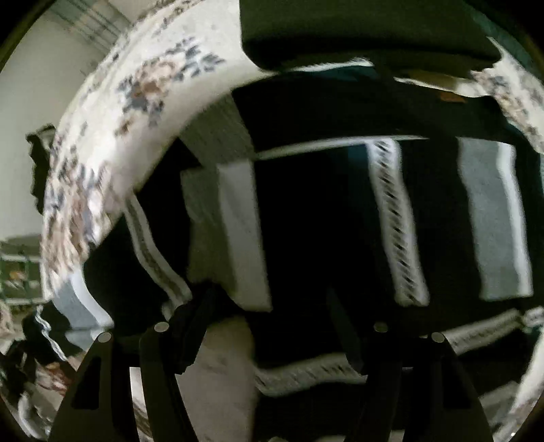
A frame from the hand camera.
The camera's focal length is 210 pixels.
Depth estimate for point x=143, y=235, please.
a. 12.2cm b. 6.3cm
a.
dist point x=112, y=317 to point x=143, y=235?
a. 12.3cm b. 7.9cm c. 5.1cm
b.
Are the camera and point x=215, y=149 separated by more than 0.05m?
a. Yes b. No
a.
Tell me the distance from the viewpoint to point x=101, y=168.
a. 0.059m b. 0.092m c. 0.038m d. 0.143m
d.
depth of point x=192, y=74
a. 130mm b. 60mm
a.
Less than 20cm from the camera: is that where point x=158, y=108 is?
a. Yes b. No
a.
